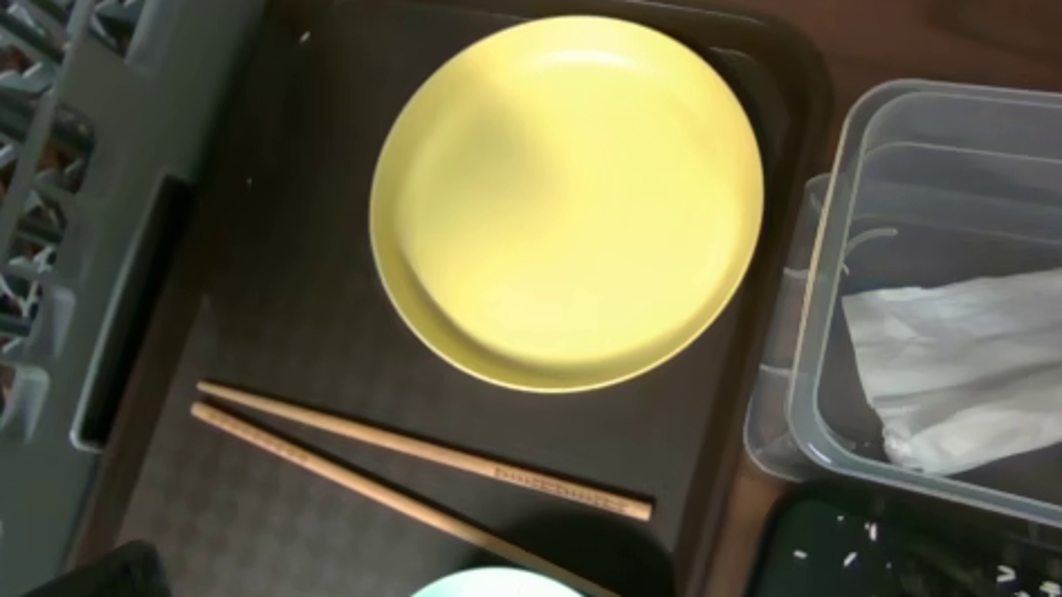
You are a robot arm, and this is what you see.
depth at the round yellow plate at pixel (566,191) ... 36.1 centimetres
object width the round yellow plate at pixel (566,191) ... 18.8 centimetres
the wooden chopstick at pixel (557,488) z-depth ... 33.8 centimetres
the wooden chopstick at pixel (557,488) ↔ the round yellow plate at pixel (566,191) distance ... 14.4 centimetres
